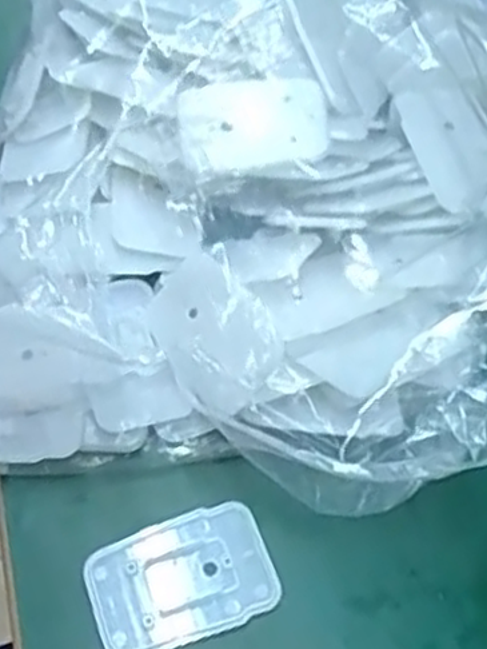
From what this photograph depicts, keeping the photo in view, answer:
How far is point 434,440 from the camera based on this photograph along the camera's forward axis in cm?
34.3

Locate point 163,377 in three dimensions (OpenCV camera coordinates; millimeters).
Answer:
(-33, 21, 370)

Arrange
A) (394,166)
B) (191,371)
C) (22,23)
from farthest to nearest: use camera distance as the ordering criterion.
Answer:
1. (22,23)
2. (394,166)
3. (191,371)

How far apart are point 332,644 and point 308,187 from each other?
0.191 meters

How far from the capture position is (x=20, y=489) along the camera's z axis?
374 mm

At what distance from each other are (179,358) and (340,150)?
0.456 feet

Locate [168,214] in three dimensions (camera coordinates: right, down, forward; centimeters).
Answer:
(-3.4, -5.0, 40.9)

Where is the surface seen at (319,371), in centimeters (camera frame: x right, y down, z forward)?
(3.1, 1.9, 37.5)

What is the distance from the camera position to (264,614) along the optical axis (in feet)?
1.162

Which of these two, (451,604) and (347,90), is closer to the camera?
(451,604)

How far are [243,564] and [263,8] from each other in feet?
0.836

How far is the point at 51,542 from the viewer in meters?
0.364

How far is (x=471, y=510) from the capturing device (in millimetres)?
381

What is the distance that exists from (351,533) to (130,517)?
8.9 centimetres

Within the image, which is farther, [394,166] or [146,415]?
[394,166]

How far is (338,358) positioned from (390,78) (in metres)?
0.156

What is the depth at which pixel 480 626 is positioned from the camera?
14.12 inches

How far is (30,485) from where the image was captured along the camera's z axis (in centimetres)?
37.4

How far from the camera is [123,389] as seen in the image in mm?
366

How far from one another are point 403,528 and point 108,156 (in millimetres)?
207

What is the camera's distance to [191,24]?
43.7 centimetres

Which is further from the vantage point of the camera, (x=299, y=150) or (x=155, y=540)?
(x=299, y=150)

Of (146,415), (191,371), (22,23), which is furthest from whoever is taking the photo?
(22,23)
